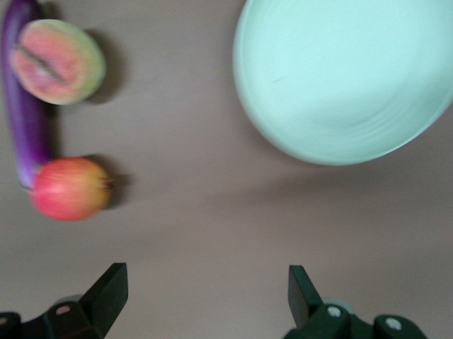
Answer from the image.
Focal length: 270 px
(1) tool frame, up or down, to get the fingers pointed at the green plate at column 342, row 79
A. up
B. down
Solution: A
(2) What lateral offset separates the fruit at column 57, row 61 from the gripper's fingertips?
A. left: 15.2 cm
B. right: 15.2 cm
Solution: A
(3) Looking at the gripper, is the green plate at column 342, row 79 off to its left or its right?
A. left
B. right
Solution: B
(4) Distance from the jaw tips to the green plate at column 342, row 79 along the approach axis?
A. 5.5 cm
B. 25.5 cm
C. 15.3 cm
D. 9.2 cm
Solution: C
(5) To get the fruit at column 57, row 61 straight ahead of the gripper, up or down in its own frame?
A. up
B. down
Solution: A
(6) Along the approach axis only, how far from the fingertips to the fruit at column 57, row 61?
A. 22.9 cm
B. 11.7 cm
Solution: B
